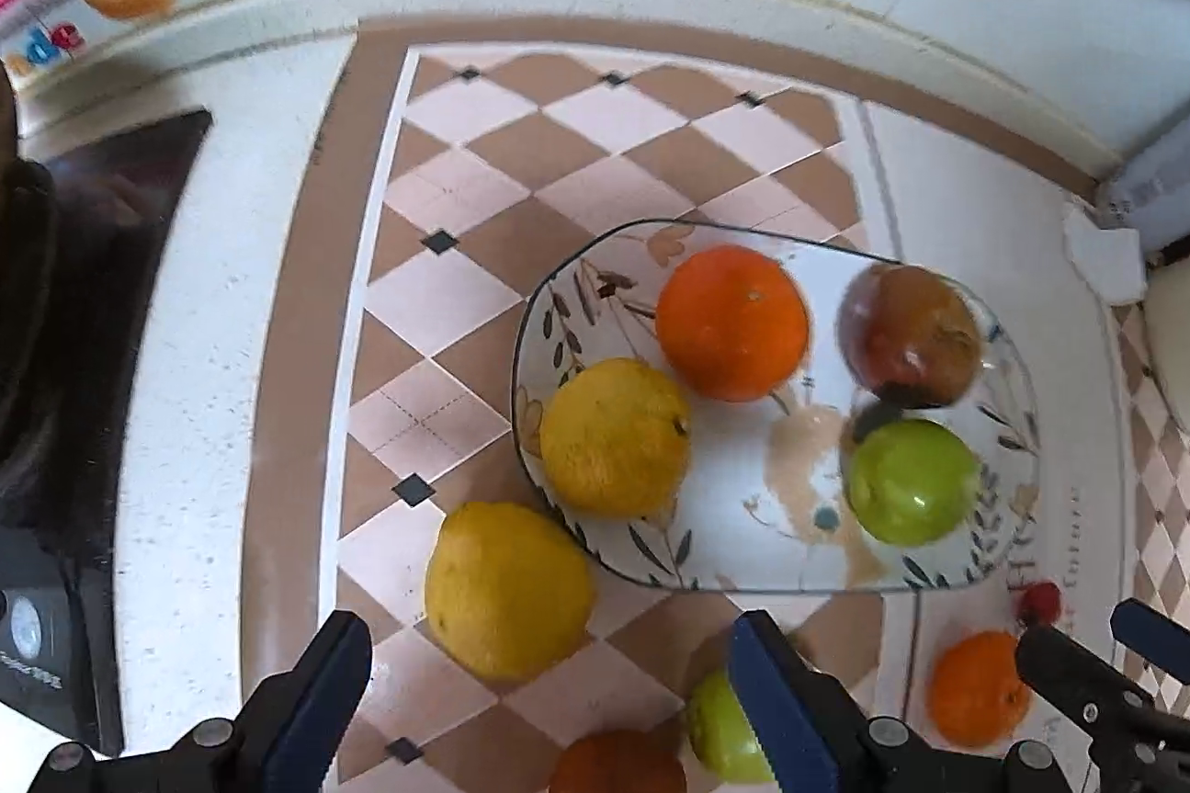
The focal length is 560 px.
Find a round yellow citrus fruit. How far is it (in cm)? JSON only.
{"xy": [613, 437], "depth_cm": 18.1}
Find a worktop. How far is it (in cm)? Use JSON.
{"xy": [238, 354], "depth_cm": 24.9}
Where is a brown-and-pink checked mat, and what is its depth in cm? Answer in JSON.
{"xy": [542, 143], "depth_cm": 26.3}
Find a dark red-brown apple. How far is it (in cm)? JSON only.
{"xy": [910, 337], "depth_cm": 19.0}
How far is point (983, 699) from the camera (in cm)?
19.0
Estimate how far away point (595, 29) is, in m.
0.273
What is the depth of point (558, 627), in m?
0.188
